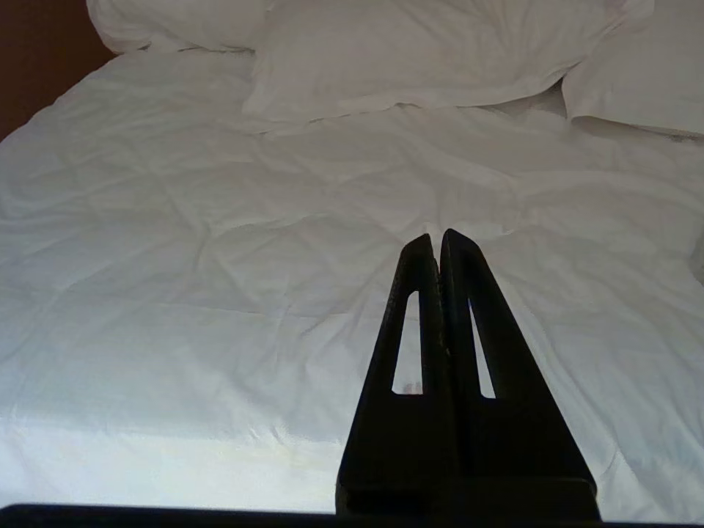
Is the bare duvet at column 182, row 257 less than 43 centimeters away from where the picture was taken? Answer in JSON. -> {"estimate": false}
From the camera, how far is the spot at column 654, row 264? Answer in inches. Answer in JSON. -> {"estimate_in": 23.0}
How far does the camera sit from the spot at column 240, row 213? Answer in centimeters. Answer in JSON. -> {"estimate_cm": 73.6}
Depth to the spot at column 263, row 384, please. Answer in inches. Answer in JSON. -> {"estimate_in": 20.5}
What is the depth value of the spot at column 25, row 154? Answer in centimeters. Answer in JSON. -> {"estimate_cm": 90.8}
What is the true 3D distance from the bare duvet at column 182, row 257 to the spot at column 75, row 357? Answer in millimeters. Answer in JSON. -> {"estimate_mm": 174}
